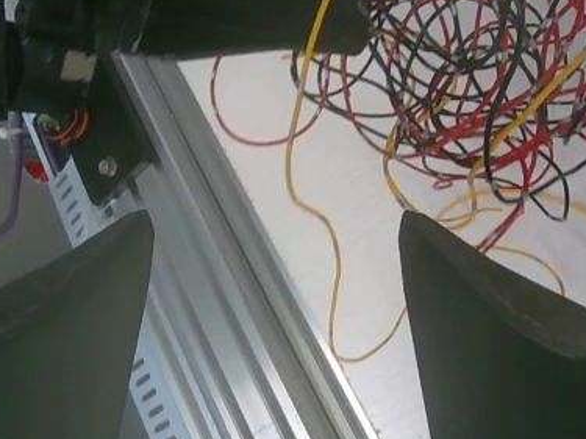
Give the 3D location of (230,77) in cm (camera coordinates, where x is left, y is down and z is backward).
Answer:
(3.9, -8.9, -36.9)

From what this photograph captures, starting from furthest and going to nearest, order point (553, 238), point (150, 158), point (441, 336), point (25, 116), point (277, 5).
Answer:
point (25, 116)
point (150, 158)
point (553, 238)
point (277, 5)
point (441, 336)

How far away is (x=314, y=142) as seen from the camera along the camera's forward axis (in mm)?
338

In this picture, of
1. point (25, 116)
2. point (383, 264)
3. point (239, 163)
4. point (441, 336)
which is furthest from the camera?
point (25, 116)

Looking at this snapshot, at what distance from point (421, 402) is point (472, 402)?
0.753 ft

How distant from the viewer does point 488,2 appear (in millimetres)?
274

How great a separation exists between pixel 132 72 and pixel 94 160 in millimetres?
71

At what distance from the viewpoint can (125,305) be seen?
0.413 feet

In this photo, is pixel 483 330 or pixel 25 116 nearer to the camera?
pixel 483 330

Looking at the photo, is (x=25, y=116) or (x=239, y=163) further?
(x=25, y=116)

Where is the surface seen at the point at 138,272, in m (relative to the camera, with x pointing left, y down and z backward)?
(0.035, 0.012, -0.136)

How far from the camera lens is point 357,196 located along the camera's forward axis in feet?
1.071

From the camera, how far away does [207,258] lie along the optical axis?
1.288ft

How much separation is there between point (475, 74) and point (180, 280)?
0.754ft

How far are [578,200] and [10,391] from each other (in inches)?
9.84

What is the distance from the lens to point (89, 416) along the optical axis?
0.104 m

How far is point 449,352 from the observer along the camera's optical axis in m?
0.109

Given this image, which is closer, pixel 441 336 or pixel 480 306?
pixel 480 306

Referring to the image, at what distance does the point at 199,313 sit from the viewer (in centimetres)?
39.7

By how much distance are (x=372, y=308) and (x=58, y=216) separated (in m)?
0.281

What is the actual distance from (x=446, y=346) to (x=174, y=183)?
0.314m

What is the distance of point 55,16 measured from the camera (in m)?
0.125

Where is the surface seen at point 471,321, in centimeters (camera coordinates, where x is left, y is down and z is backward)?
(-2.8, 1.6, -9.7)
